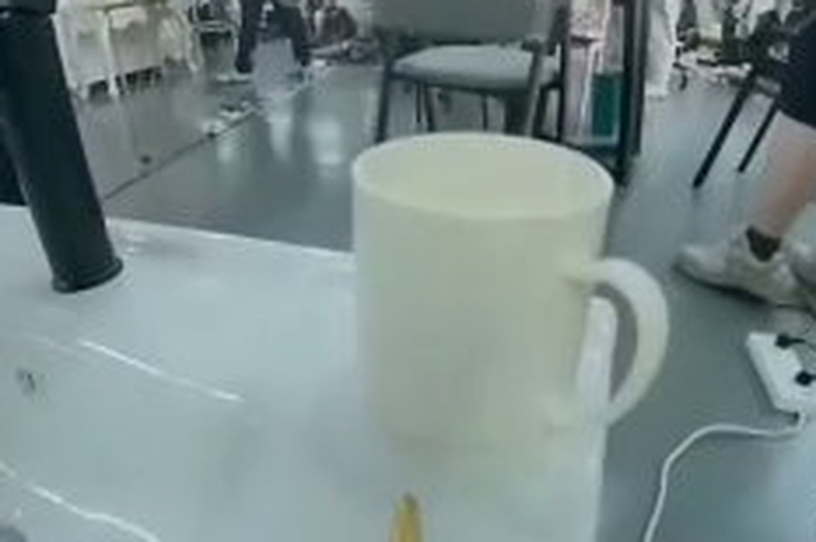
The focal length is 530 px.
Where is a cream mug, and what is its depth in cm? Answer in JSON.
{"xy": [481, 264], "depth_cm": 13.8}
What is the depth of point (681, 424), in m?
0.871
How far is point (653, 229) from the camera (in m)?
1.543
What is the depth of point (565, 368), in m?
0.167
